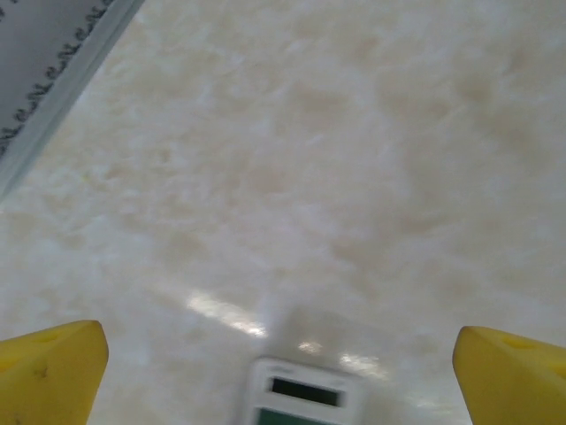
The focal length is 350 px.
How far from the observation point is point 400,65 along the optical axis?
1.113ft

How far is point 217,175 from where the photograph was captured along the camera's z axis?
1.003 ft

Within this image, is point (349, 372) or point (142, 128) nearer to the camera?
point (349, 372)

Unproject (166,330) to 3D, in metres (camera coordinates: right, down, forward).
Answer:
(-0.085, 0.089, 0.267)

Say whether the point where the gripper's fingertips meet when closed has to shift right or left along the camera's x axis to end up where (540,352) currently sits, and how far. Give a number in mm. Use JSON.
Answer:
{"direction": "right", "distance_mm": 56}

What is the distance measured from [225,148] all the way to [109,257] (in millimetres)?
135

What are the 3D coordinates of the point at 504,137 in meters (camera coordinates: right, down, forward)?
(0.206, -0.070, 0.312)

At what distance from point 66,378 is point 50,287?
0.24 metres

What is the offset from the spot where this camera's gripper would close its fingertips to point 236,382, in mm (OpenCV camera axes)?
(-31, 88, 160)

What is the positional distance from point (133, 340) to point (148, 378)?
3.0 cm

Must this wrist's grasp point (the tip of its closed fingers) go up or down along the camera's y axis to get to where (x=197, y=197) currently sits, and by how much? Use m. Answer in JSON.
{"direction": "up", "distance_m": 0.049}

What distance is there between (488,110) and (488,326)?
0.20 meters

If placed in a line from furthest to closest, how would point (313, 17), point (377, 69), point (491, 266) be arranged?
point (313, 17) > point (377, 69) > point (491, 266)

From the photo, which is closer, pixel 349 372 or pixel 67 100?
pixel 349 372

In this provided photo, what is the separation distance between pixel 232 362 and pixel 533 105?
35.2cm

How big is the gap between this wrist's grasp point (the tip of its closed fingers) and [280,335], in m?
0.18

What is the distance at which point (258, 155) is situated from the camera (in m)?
0.31

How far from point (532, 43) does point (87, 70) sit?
0.45 m

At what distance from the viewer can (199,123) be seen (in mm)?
323

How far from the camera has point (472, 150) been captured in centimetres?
30.9

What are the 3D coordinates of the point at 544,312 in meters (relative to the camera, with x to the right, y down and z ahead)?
(0.206, 0.075, 0.265)

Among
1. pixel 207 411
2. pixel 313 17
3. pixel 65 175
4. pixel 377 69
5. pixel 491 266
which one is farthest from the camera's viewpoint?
pixel 313 17

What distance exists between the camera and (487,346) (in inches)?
3.16

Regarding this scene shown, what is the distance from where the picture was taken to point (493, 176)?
0.985ft

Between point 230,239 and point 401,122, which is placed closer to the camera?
point 230,239

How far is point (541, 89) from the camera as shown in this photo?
327 millimetres

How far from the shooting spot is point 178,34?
35.7 cm
